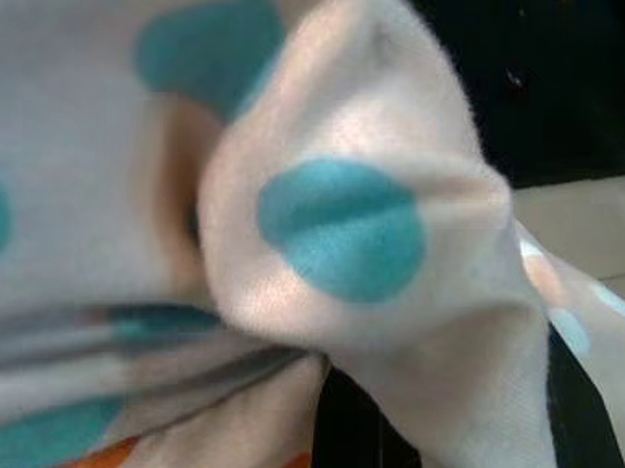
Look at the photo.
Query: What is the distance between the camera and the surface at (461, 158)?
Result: I'd say 0.060 metres.
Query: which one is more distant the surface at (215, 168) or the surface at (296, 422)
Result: The surface at (296, 422), it's more distant.
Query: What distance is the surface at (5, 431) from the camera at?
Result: 0.086 metres or so.
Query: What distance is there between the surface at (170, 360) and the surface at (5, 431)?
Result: 0.021 metres or so.
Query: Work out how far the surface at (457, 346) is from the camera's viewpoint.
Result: Maybe 0.060 metres.
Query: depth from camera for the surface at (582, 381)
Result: The depth is 0.074 metres.
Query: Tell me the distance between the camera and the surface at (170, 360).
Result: Estimated at 0.085 metres.
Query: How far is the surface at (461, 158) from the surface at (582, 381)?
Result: Roughly 0.032 metres.
